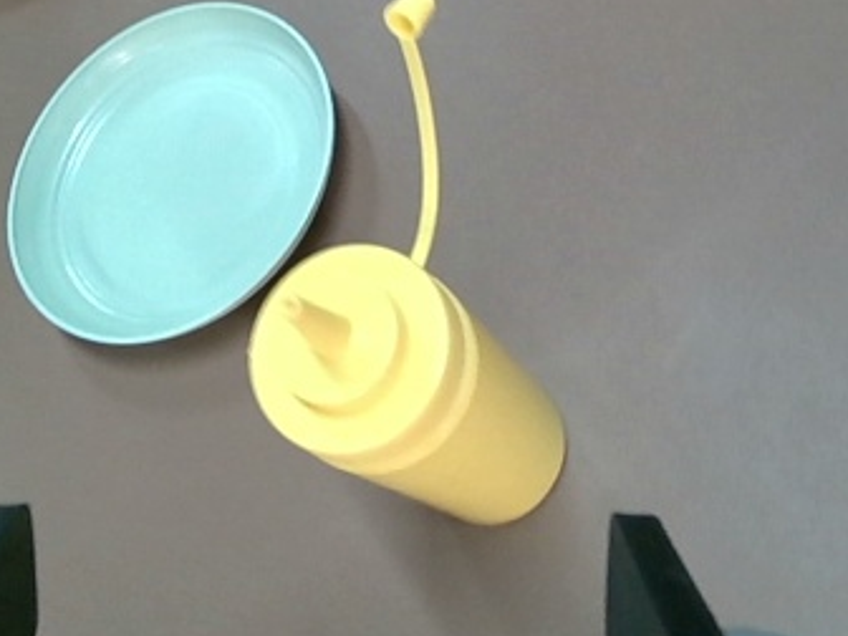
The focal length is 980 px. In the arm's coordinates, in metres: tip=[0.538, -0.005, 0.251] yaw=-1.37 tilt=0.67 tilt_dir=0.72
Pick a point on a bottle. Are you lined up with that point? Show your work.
Bottle: pixel (402, 389)
Spot straight below the gripper: (600, 597)
Error right in the image ≈ -0.019 m
Error up in the image ≈ 0.047 m
Image right, in the arm's axes = (cos(yaw), sin(yaw)) = (cos(-1.37), sin(-1.37)) = (0.199, -0.980)
Image up, in the arm's axes = (-sin(yaw), cos(yaw)) = (0.980, 0.199)
Move = error right · image right + error up · image up = -0.019 · (0.199, -0.980) + 0.047 · (0.980, 0.199) = (0.042, 0.028) m
Target = tip + move = (0.538, -0.005) + (0.042, 0.028) = (0.580, 0.023) m
Distance to move = √(0.042² + 0.028²) = 0.050 m
Lined up (within 0.02 m)? 0.050 ≥ 0.02, so no
